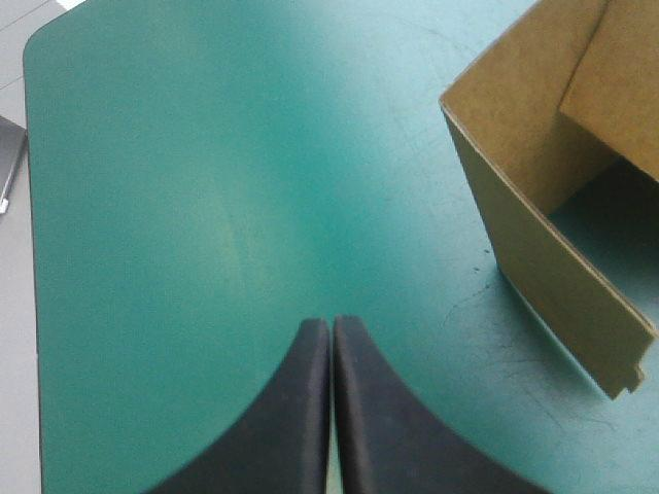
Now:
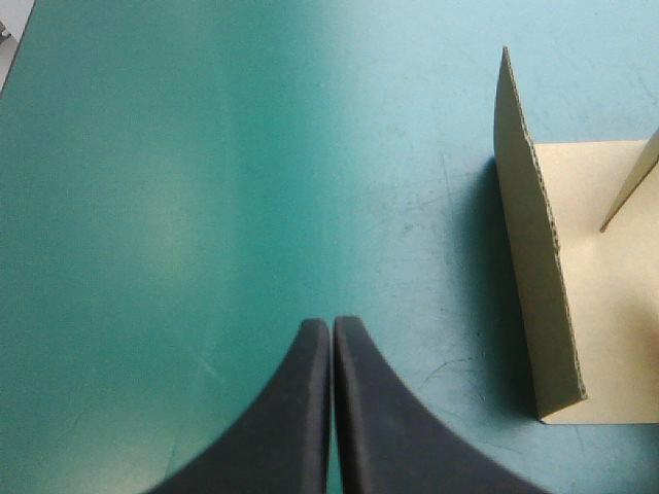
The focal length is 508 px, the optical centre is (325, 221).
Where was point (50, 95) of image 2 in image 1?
[72, 192]
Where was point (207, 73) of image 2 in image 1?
[185, 125]
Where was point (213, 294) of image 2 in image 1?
[250, 312]
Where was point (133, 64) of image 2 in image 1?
[125, 140]
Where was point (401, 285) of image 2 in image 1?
[400, 251]
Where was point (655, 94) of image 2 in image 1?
out of view
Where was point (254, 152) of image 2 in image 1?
[245, 179]
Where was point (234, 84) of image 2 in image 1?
[209, 126]
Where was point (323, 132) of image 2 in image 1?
[295, 139]
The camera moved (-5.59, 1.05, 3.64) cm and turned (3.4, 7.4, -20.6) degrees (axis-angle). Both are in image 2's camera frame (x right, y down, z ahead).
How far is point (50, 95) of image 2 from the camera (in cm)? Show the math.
In image 1: (72, 192)
Lens distortion: small
With the camera's turn undone = (72, 192) rotated by (-3.4, -7.4, 20.6) degrees = (11, 115)
Parallax in x = 11 - 50 = -39 px
Pixels from centre = 11 - 325 = -314 px
Depth = (focal length * move right - pixels from centre * move ahead) / parallax = (508 * (-5.59) - (-314) * 3.64) / (-39) = (-2839.72 - (-1142.96)) / (-39) = -1696.76 / (-39) = 43.5 cm
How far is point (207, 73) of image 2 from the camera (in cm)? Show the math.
In image 1: (185, 125)
Lens distortion: small
With the camera's turn undone = (185, 125) rotated by (-3.4, -7.4, 20.6) degrees = (155, 96)
Parallax in x = 155 - 207 = -52 px
Pixels from centre = 155 - 325 = -170 px
Depth = (focal length * move right - pixels from centre * move ahead) / parallax = (508 * (-5.59) - (-170) * 3.64) / (-52) = (-2839.72 - (-618.8)) / (-52) = -2220.92 / (-52) = 42.7 cm
